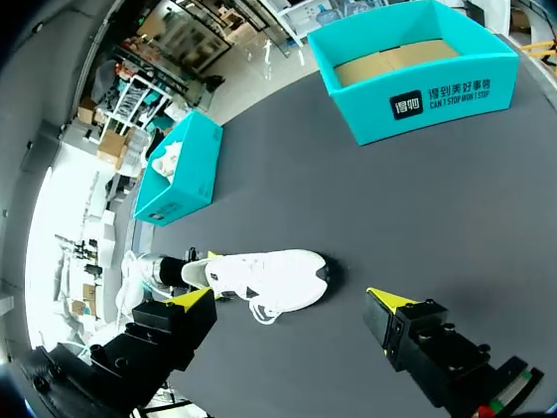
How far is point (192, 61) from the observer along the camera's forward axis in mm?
4089

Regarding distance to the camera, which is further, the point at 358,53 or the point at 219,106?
the point at 219,106

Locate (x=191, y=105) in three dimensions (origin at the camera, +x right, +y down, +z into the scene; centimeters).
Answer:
(-140.9, -164.6, 283.4)

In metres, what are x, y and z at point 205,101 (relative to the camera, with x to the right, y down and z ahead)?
(-1.217, -1.750, 2.942)

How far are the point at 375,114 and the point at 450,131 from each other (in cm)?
15.2

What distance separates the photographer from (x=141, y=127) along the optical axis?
3.212 metres

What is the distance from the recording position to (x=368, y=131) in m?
0.324

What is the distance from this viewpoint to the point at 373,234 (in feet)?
0.998

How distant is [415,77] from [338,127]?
0.215 m

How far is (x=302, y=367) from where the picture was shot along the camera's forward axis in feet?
0.961

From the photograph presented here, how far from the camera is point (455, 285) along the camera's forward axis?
20.2 centimetres

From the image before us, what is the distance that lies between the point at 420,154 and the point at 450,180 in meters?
0.070

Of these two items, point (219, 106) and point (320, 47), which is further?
point (219, 106)

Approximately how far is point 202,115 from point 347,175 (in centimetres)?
53.0

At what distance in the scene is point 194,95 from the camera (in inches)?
108.61

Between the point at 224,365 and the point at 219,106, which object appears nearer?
the point at 224,365

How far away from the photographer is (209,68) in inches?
160.39

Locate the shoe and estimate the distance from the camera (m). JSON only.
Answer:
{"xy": [266, 275], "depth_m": 0.309}
